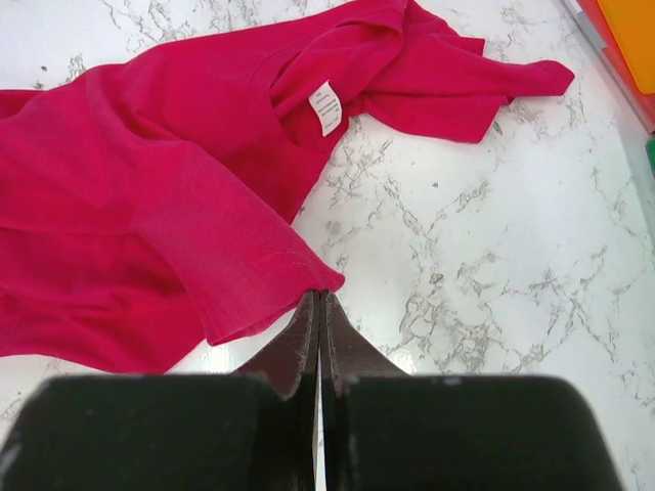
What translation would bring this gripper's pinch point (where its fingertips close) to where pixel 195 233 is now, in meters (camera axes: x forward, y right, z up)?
(0.106, -0.081, 0.029)

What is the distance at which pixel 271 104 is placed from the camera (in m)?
0.337

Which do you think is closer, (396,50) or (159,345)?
(159,345)

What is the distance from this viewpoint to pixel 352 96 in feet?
1.137

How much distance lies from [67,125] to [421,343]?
333 millimetres

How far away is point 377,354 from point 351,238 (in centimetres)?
25.3

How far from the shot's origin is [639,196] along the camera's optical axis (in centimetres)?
34.1

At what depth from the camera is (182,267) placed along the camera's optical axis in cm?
26.2

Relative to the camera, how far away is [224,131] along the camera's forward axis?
0.336m

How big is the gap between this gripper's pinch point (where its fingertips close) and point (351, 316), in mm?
182

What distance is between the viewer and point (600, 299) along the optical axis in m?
0.323

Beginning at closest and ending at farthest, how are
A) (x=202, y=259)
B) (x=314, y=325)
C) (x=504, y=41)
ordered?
(x=314, y=325), (x=202, y=259), (x=504, y=41)

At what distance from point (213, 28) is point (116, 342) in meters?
0.306

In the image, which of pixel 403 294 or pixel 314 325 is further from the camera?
pixel 403 294

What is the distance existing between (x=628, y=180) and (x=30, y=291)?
50.0 centimetres

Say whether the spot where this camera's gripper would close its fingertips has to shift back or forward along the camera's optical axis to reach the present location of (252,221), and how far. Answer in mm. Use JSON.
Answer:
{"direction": "forward", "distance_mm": 90}

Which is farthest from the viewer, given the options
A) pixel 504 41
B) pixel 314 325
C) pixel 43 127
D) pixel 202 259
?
pixel 504 41

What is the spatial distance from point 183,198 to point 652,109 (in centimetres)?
39.1

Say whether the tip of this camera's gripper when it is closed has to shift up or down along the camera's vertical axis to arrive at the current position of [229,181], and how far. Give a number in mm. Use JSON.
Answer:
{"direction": "up", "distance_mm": 63}

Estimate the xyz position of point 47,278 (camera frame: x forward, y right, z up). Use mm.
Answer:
(309, -217, -25)

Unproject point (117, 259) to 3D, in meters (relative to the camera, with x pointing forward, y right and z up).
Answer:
(0.323, -0.169, -0.010)

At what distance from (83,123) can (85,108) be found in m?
0.015

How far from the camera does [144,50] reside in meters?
0.388

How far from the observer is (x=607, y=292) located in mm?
324

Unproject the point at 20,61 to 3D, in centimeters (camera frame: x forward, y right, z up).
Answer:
(39.0, -30.0, 18.2)

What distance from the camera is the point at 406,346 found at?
0.319 m

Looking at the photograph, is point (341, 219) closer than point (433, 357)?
No
